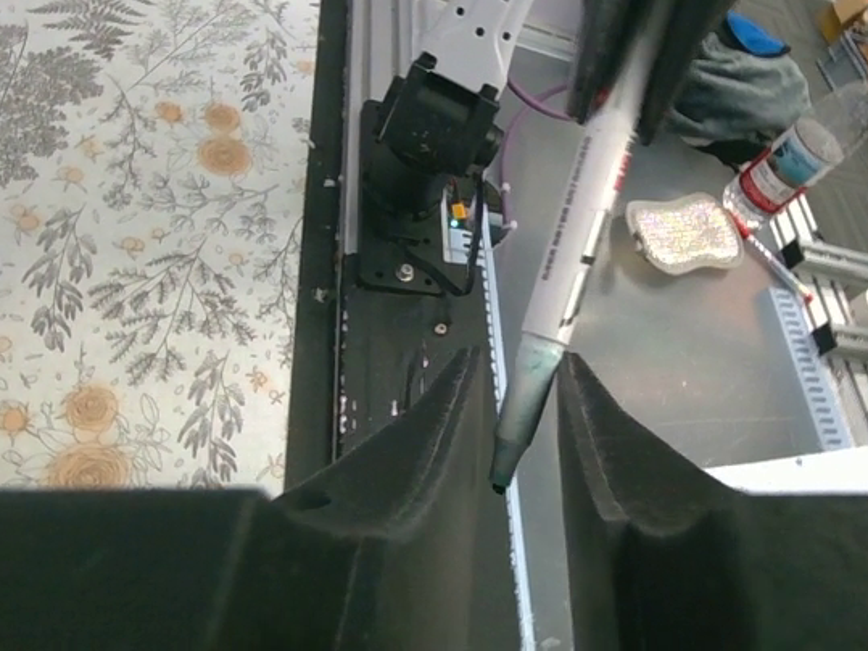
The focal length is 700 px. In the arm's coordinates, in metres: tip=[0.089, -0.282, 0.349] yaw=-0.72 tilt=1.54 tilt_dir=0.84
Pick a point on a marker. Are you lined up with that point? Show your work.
Marker: at (601, 155)
Going straight down, the gripper lands at: (521, 358)
Gap right in the image ≈ -0.001 m
Gap up in the image ≈ 0.023 m
Image right, in the arm's axes = (cos(yaw), sin(yaw)) = (cos(-0.72), sin(-0.72)) = (0.752, -0.659)
Image up, in the arm's axes = (-sin(yaw), cos(yaw)) = (0.659, 0.752)
Move = gap right × image right + gap up × image up = -0.001 × (0.752, -0.659) + 0.023 × (0.659, 0.752) = (0.014, 0.018) m
Goal = tip + move = (0.089, -0.282) + (0.014, 0.018) = (0.103, -0.264) m
Length of the move = √(0.014² + 0.018²) = 0.023 m
Lined up (within 0.02 m)? 0.023 ≥ 0.02, so no
